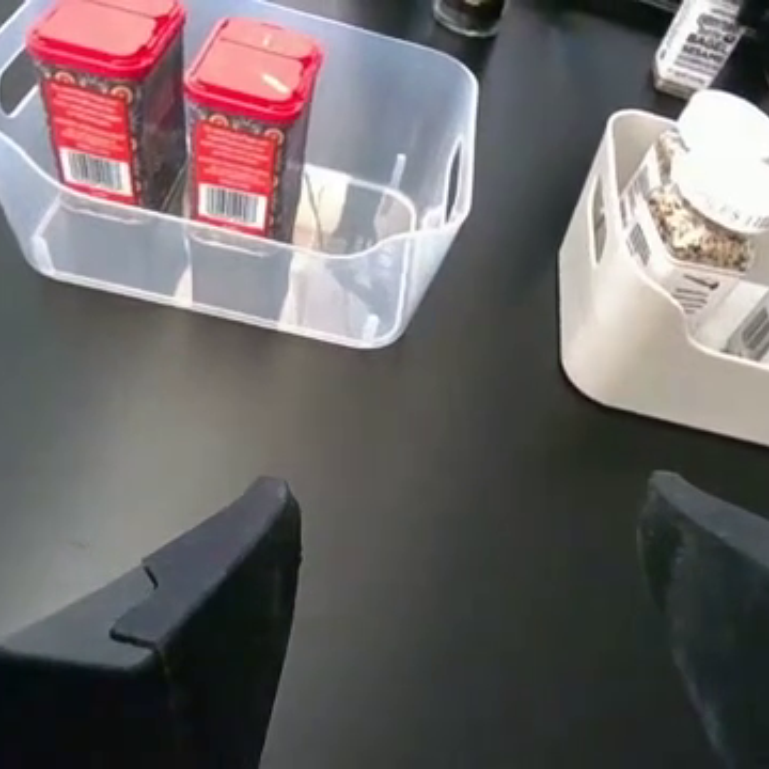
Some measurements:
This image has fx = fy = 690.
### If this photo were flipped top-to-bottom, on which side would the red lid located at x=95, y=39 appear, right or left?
left

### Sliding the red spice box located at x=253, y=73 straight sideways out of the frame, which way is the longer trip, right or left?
right

